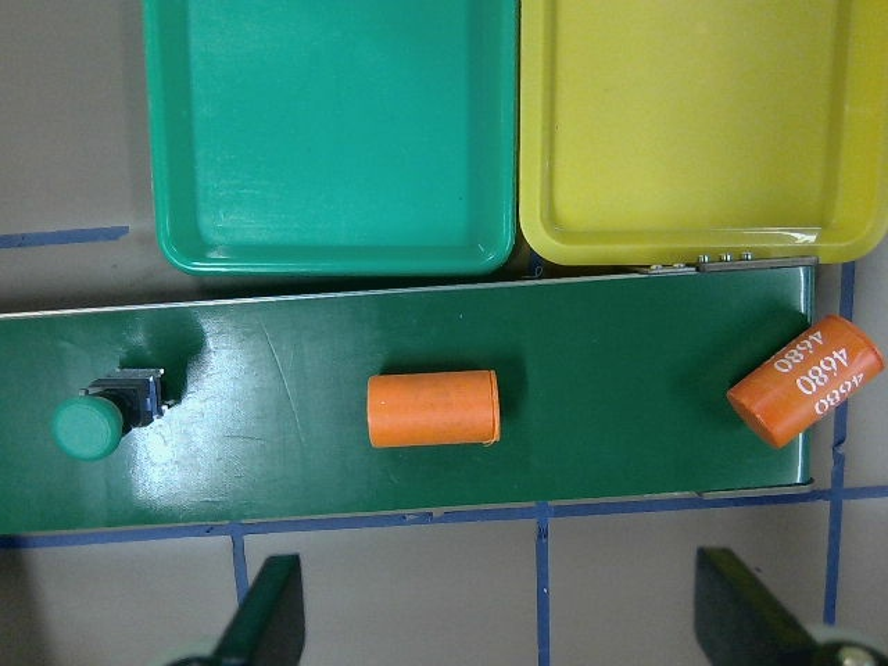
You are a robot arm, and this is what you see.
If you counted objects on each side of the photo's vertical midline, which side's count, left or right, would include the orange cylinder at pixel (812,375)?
Right.
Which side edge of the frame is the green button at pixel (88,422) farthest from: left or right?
Right.
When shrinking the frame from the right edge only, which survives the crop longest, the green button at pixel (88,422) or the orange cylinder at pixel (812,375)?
The green button.
